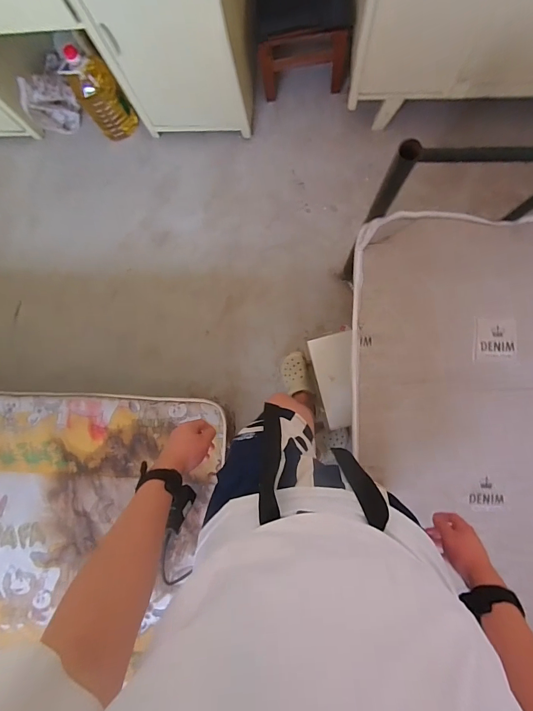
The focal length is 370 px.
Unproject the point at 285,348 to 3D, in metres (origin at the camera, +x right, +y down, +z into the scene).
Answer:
(0.068, -0.026, 1.326)

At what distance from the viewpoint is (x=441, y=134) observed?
1.30 meters

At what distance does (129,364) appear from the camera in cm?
142.5

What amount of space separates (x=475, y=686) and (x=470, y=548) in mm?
426

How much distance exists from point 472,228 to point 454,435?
462mm

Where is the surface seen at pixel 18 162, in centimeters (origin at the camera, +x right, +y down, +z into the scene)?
(-98.6, -76.4, 145.6)

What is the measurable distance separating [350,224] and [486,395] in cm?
86.7

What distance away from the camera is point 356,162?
135.2 cm

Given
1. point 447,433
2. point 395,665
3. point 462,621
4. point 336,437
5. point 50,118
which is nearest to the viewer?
point 395,665

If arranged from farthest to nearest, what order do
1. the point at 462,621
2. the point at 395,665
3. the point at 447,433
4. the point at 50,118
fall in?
the point at 50,118 → the point at 447,433 → the point at 462,621 → the point at 395,665

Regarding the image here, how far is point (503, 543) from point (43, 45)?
7.167 feet

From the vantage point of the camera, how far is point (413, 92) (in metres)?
1.17

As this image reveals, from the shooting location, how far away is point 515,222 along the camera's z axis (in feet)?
2.66

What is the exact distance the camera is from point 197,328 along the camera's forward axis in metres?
1.39

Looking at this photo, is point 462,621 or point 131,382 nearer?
point 462,621

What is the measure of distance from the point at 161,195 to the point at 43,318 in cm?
67.5

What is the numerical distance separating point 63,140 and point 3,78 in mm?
237

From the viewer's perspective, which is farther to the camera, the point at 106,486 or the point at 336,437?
the point at 336,437

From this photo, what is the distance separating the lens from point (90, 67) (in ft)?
3.90

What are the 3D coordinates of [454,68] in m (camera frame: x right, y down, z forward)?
(0.547, -0.837, 1.070)

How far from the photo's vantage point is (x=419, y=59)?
1.06 m

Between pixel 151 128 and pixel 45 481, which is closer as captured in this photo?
pixel 45 481

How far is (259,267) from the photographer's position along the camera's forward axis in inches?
51.19
